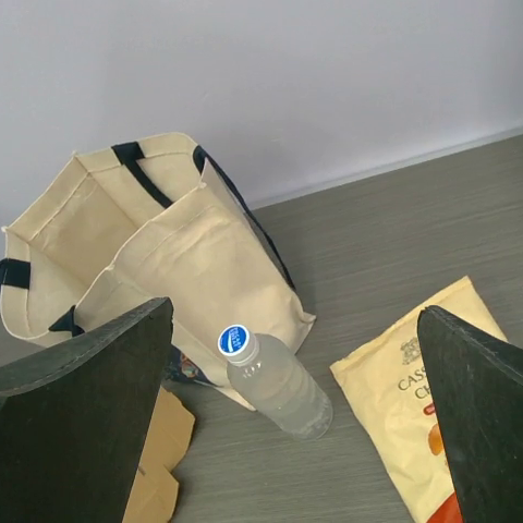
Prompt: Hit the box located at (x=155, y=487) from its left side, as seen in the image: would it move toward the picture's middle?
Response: yes

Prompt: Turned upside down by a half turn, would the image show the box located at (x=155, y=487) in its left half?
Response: no

